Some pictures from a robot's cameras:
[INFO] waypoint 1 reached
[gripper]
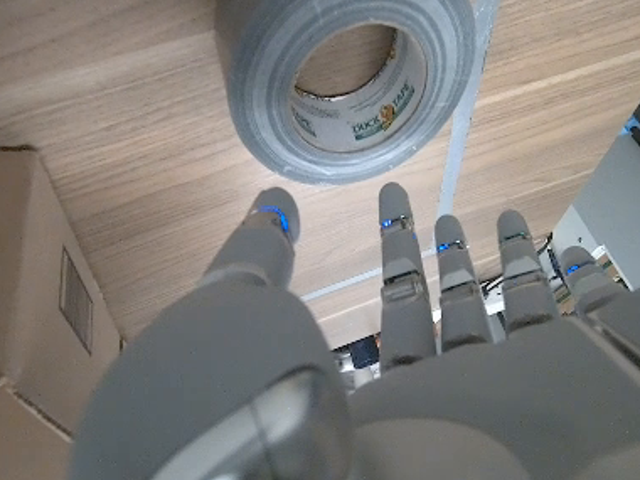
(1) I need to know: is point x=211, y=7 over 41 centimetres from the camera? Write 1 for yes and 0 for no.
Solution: 0
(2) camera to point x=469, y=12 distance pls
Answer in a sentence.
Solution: Point x=469, y=12 appears at a camera distance of 18 centimetres.
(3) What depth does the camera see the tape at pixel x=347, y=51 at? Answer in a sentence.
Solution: From where the picture was taken, the tape at pixel x=347, y=51 is about 24 centimetres away.
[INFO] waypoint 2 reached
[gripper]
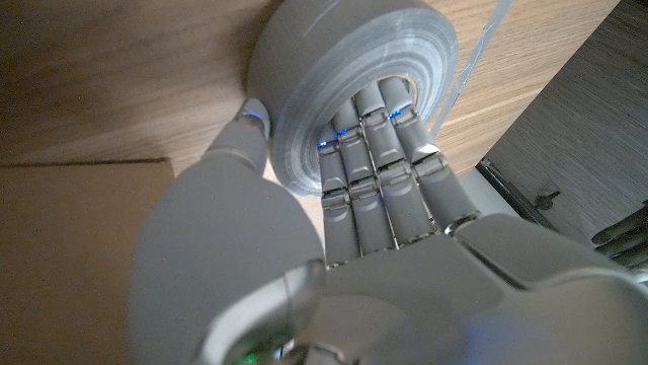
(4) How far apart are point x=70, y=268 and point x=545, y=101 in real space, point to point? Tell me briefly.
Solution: Straight-line distance, point x=70, y=268 to point x=545, y=101: 187 centimetres.
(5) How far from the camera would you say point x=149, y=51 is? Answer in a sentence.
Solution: The range from the camera to point x=149, y=51 is 12 centimetres.
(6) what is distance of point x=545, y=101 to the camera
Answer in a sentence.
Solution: Point x=545, y=101 lies at roughly 128 centimetres from the camera.
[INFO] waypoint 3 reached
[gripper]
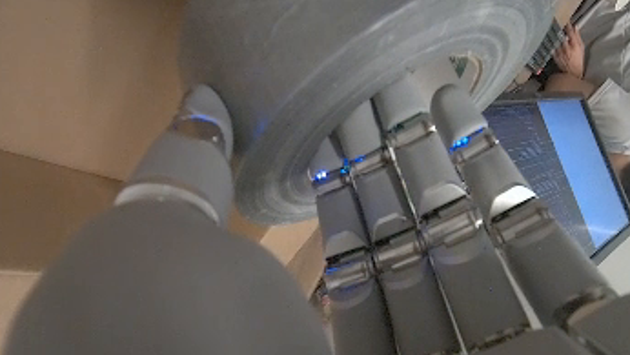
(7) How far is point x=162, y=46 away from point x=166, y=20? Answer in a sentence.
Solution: Measured in 3D, the distance from point x=162, y=46 to point x=166, y=20 is 2 centimetres.
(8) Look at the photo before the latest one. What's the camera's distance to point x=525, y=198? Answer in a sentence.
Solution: Relative to the camera, point x=525, y=198 sits at a depth of 154 centimetres.
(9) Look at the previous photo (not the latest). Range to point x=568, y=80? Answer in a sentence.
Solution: Point x=568, y=80 is at a depth of 116 centimetres.
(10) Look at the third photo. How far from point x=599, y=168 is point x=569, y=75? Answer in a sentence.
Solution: The distance from point x=569, y=75 to point x=599, y=168 is 48 centimetres.
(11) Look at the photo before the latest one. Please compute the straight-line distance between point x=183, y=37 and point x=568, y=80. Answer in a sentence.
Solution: Point x=568, y=80 lies at a distance from point x=183, y=37 of about 175 centimetres.
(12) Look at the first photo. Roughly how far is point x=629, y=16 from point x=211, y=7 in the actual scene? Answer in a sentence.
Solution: The segment joining point x=629, y=16 and point x=211, y=7 has a length of 31 centimetres.
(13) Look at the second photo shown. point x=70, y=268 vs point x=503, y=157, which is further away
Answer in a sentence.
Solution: Of the pair point x=70, y=268 and point x=503, y=157, the one farther out is point x=503, y=157.
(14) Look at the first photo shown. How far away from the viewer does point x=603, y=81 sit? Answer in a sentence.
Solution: Point x=603, y=81 is at a depth of 32 centimetres.
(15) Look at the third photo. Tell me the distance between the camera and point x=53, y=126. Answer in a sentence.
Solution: Point x=53, y=126 is at a depth of 36 centimetres.
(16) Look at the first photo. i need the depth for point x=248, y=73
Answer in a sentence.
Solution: Seen from the camera, point x=248, y=73 lies at a depth of 18 centimetres.
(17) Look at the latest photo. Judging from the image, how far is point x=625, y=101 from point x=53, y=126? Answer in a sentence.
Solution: The actual distance between point x=625, y=101 and point x=53, y=126 is close to 152 centimetres.
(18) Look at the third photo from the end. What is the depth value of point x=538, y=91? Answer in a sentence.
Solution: Measured from the camera, point x=538, y=91 is 31 centimetres away.
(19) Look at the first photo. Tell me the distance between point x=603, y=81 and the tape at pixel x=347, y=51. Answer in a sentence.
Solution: The estimated distance from the tape at pixel x=347, y=51 to point x=603, y=81 is 26 centimetres.
